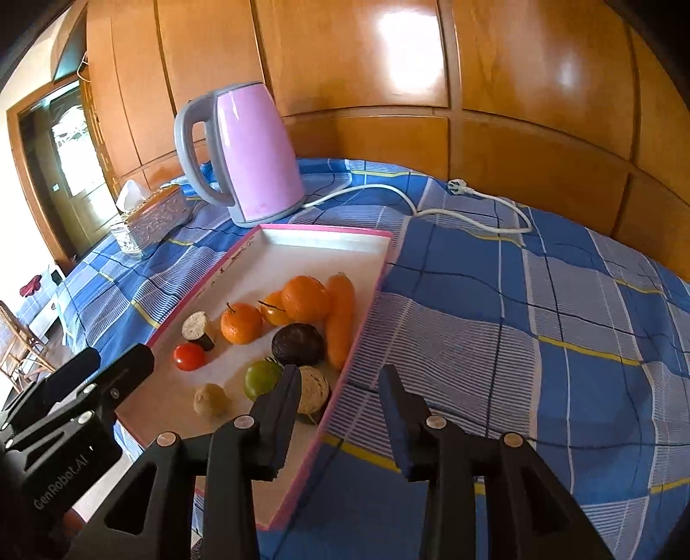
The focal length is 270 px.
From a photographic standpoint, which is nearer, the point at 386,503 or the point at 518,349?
the point at 386,503

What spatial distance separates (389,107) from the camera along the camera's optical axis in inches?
15.53

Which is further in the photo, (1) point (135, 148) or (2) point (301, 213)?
(1) point (135, 148)

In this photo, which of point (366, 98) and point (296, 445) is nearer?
point (296, 445)

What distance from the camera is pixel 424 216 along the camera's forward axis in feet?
1.131

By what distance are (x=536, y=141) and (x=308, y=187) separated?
45.9 cm

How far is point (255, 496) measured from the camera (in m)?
0.135

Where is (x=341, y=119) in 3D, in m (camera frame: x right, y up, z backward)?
(0.005, 0.366, -0.444)

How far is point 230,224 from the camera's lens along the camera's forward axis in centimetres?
44.9

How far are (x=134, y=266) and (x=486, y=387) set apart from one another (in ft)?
1.990

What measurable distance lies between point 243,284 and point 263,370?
0.151 meters

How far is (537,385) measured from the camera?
0.169 metres

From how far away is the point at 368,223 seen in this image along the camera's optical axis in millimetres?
356

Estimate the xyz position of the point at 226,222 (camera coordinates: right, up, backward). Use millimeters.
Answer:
(-215, 148, -459)

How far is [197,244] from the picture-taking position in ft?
1.369

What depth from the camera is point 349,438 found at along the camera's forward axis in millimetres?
165

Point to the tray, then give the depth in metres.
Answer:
(242, 254), 0.327 metres

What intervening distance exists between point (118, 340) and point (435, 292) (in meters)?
0.396
